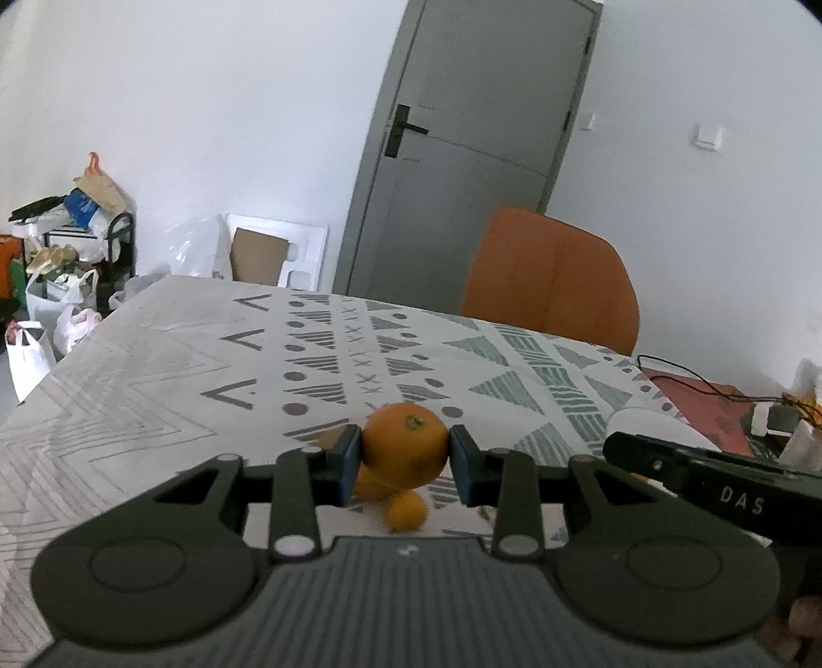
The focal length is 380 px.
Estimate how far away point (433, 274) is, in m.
1.735
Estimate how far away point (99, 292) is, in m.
1.196
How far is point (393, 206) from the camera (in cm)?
156.3
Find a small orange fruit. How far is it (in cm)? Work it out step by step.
Position in the image: (404, 437)
Endpoints: (405, 403), (405, 489)
Apparent size = 489 - 403 = 86 px
Physical size ~ 3.2 cm
Distance from the camera = focal length * physical size / apparent size = 380 * 3.2 / 86 = 14.1 cm
